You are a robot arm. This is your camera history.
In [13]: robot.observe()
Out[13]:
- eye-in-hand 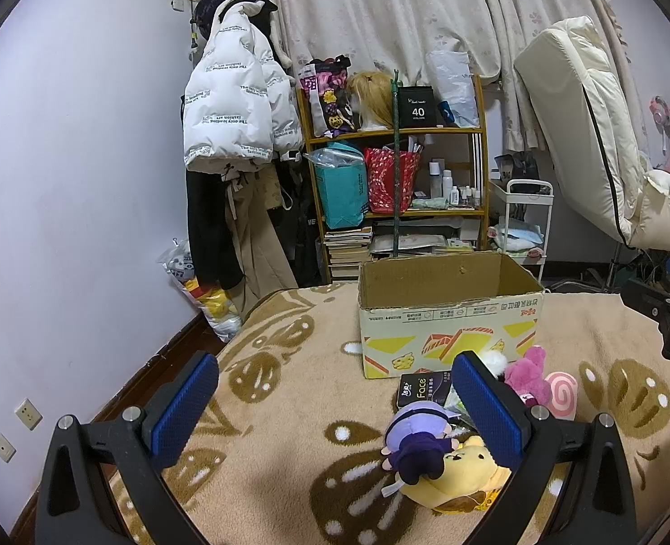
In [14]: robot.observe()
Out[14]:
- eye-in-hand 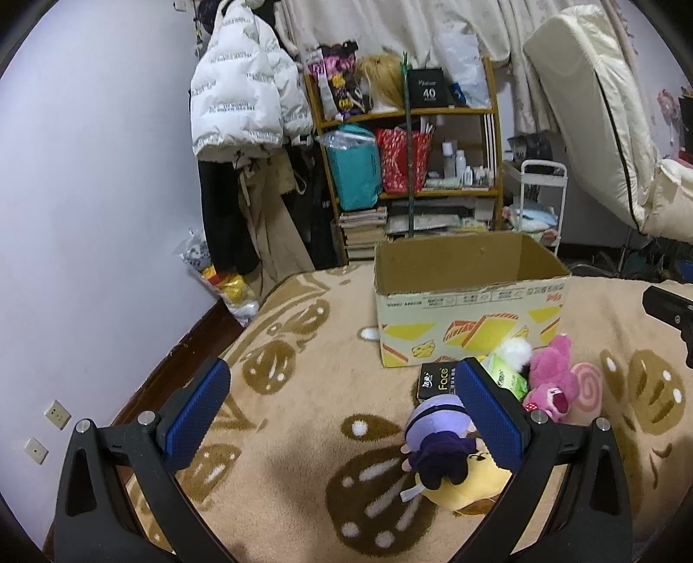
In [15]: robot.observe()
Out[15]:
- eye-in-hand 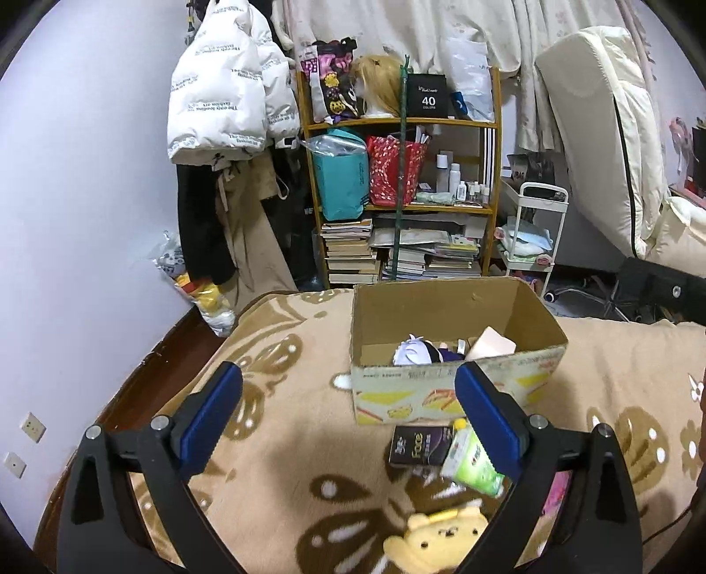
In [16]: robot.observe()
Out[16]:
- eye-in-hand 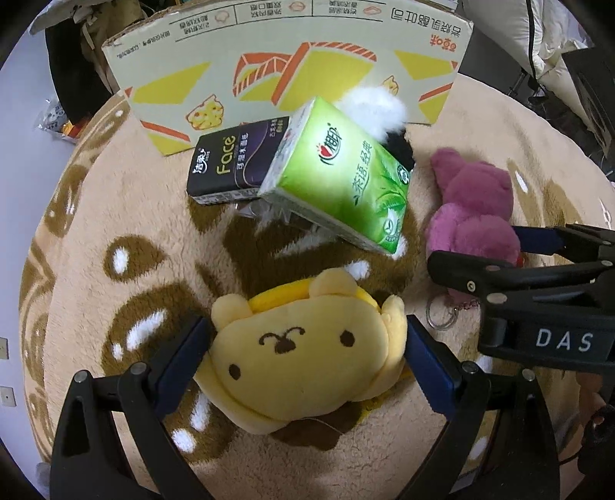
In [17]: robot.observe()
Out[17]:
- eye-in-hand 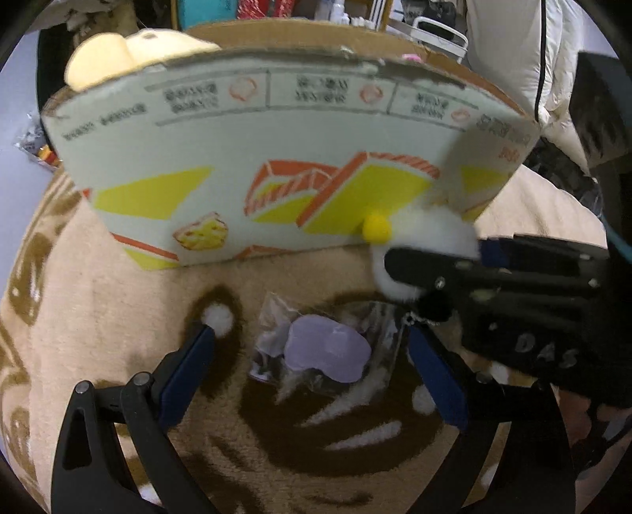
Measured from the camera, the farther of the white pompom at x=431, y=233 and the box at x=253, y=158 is the white pompom.
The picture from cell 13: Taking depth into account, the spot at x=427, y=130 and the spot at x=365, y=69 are 42.8cm apart.
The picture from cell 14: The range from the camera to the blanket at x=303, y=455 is 23.9cm.
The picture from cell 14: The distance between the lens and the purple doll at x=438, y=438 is 18.2cm.
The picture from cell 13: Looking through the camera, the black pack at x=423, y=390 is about 28.8cm away.
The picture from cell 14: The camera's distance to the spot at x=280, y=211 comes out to 102.8cm.
